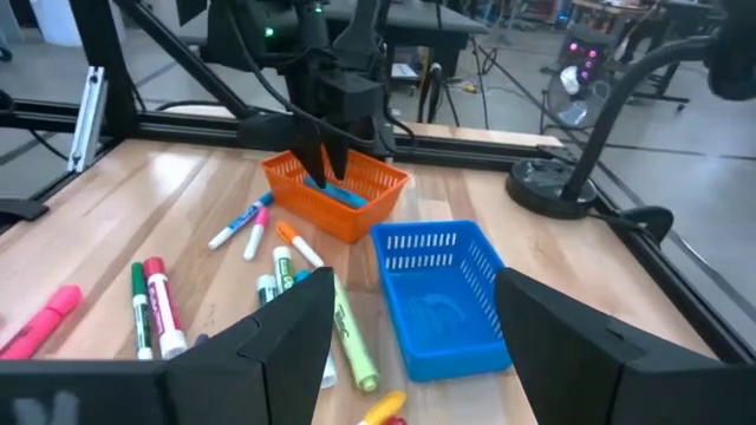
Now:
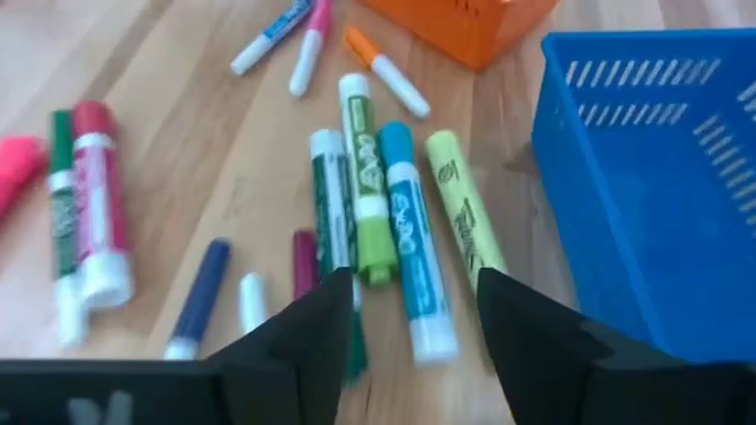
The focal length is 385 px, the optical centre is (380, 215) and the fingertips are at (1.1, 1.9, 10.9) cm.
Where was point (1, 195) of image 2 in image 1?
[54, 319]
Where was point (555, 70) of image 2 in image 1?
[377, 242]
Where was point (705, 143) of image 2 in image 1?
[463, 272]
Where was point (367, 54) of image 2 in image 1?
[290, 236]
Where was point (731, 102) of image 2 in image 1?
[467, 252]
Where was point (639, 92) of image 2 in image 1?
[426, 249]
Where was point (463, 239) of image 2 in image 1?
[339, 323]
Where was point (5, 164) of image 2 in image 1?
[59, 301]
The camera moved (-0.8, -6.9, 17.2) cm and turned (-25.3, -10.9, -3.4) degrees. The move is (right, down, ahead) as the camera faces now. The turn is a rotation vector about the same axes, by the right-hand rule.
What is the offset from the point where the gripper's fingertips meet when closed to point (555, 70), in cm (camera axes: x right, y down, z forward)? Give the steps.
In image 1: (377, 242)
Lens distortion: small
Corrected for the turn = (377, 242) rotated by (25.3, 10.9, 3.4) degrees = (458, 66)
Parallax in x = 458 - 555 = -97 px
Pixels from centre = 458 - 380 = 78 px
Depth = (focal length × move right - pixels from centre × move ahead) / parallax = (385 × (-0.8) - 78 × 17.2) / (-97) = (-308 - 1341.6) / (-97) = -1649.6 / (-97) = 17.0 cm
Right of the camera = (x - centre x) × depth / focal length = (555 - 380) × 17.0 / 385 = 7.7 cm
Down from the camera = (y - centre y) × depth / focal length = (70 - 215) × 17.0 / 385 = -6.4 cm
From the fingertips = (right, down, depth) - fingertips = (7.7, -6.4, 17.0) - (1.1, 1.9, 10.9) = (6.6, -8.3, 6.1) cm
Between the fingers? no
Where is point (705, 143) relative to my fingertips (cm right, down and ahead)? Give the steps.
In image 1: (463, 272)
Lens distortion: small
Corrected for the turn = (463, 272) rotated by (25.3, 10.9, 3.4) degrees = (551, 104)
Parallax in x = 551 - 705 = -154 px
Pixels from centre = 551 - 380 = 171 px
Depth = (focal length × move right - pixels from centre × move ahead) / parallax = (385 × (-0.8) - 171 × 17.2) / (-154) = (-308 - 2941.2) / (-154) = -3249.2 / (-154) = 21.1 cm
Right of the camera ≈ 18.1 cm
Down from the camera ≈ -4.0 cm
From the fingertips = (right, down, depth) - fingertips = (18.1, -4.0, 21.1) - (1.1, 1.9, 10.9) = (17.0, -5.9, 10.2) cm
Between the fingers? no
